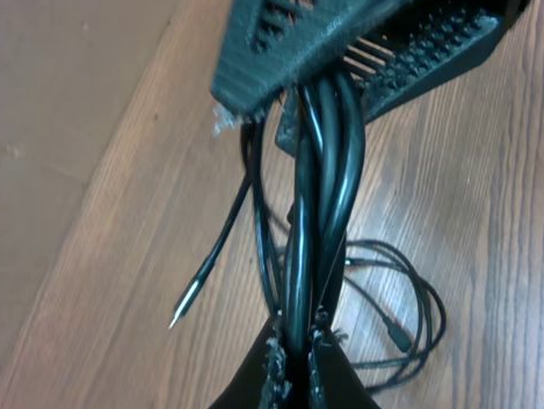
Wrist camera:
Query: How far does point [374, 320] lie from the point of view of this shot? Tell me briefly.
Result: Close to 36.1 cm.
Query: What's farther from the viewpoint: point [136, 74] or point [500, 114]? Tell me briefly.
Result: My answer is point [136, 74].
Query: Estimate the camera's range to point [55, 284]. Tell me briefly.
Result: About 55.7 cm from the camera.
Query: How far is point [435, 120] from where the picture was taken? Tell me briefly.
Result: That's 39.9 cm.
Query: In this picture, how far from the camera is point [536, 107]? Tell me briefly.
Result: The camera is 35.8 cm from point [536, 107].
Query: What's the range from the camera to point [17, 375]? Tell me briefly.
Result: Roughly 52.8 cm.
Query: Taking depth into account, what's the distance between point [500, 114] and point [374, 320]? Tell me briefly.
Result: My estimate is 24.9 cm.
